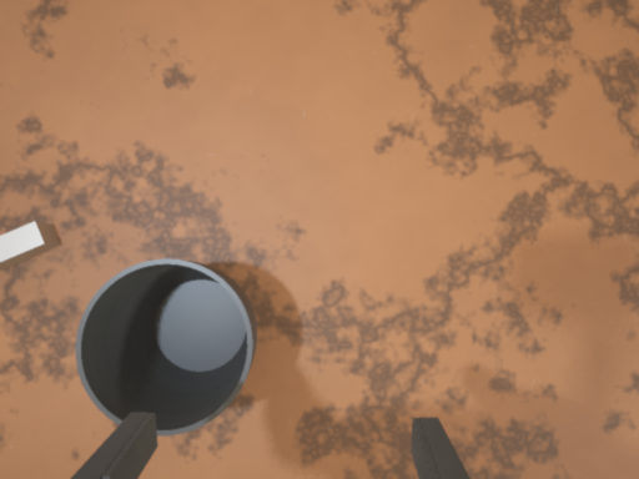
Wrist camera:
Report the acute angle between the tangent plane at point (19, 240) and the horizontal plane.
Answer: 0 degrees.
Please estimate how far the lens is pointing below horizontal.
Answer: 86 degrees.
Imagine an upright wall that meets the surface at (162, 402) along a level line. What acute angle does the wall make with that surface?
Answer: 6 degrees.
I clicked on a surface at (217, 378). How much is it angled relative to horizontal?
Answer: 75 degrees.
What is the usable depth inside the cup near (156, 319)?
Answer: 75 millimetres.
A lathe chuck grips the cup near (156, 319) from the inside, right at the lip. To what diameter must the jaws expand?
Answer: 87 millimetres.
